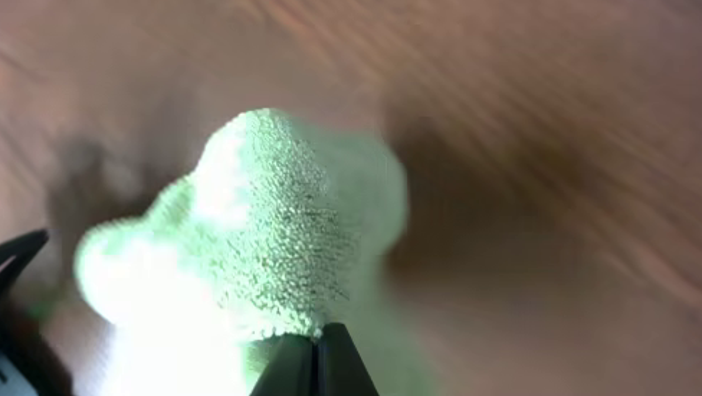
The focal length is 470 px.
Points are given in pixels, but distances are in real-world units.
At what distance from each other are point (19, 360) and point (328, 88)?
374mm

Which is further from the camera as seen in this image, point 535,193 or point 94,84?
point 94,84

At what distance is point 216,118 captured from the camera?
42.2 cm

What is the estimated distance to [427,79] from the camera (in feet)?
1.317

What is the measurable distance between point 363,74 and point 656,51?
0.753 feet

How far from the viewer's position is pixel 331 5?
42.1 cm

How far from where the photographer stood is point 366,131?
1.320 feet

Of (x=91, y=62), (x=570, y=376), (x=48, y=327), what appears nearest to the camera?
(x=570, y=376)

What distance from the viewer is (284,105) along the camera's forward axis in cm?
41.6

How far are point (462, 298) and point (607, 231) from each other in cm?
12.0

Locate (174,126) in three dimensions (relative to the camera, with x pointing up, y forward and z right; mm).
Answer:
(68, 427, -167)

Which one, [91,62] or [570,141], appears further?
[91,62]

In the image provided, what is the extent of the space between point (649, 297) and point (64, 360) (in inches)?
19.44

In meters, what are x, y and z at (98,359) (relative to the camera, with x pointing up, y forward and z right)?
(-0.148, 0.409, -0.231)

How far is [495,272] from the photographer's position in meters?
0.376

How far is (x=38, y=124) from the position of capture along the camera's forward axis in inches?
17.65

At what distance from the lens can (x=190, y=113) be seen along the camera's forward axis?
426 mm

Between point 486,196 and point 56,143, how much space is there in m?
0.411

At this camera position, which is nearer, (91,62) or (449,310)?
(449,310)

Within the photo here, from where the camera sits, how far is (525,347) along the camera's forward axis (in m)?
0.366

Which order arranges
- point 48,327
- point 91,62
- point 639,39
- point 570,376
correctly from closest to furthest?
point 570,376 < point 639,39 < point 48,327 < point 91,62

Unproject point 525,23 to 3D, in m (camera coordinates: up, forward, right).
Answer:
(0.145, 0.397, 0.144)

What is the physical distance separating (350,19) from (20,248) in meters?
0.326
